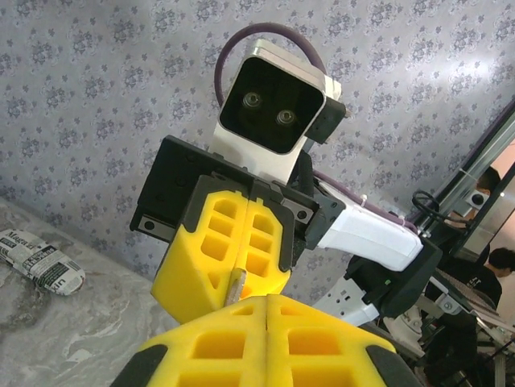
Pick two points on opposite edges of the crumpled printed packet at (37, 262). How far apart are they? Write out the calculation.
Physical size: about 6.5 cm
Opposite edges: (28, 277), (50, 244)
Apparent size = sqrt((50 - 28)^2 + (277 - 244)^2) = 40 px
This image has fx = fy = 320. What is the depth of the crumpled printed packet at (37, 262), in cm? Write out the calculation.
Distance = focal length * physical size / apparent size = 320 * 6.5 / 40 = 52.0 cm
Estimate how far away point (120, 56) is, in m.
0.64
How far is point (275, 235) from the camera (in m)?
0.14
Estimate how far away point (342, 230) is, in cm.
33.9
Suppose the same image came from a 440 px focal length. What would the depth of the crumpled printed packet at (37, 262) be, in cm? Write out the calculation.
Distance = focal length * physical size / apparent size = 440 * 6.5 / 40 = 71.5 cm
